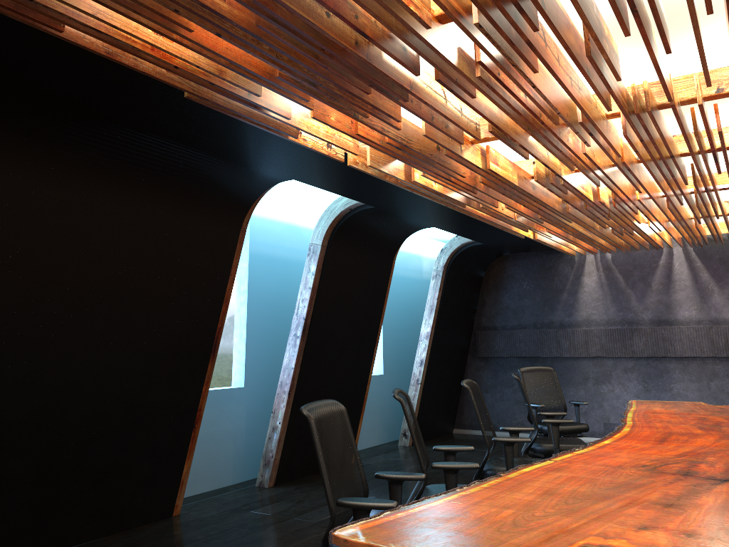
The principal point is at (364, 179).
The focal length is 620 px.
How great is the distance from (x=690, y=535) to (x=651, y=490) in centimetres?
76

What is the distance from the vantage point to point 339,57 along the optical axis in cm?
308

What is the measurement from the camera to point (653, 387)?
9499 mm

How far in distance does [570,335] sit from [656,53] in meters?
8.02

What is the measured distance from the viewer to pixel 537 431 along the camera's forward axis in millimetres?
6014

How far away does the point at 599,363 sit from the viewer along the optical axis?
9970mm

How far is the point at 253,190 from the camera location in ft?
19.4

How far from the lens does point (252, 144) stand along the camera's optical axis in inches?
191

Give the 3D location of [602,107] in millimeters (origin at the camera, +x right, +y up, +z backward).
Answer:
(1706, 515, -4474)

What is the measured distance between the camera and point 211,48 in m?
3.01

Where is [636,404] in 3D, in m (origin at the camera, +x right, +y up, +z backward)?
(3.15, -2.60, -7.22)

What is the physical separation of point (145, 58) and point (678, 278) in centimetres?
907

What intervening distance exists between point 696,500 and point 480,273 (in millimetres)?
8276

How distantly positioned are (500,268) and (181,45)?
354 inches

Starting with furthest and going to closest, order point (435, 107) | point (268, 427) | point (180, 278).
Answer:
1. point (268, 427)
2. point (180, 278)
3. point (435, 107)

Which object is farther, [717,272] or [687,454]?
[717,272]

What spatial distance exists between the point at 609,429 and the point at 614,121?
5.96 m

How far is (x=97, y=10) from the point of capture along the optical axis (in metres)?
2.73

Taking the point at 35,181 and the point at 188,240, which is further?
the point at 188,240

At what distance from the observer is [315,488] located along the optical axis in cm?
684

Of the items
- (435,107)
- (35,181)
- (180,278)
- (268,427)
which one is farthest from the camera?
(268,427)

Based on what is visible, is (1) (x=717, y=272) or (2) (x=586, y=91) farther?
(1) (x=717, y=272)

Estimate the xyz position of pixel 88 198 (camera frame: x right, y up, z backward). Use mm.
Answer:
(-2088, -140, -4725)
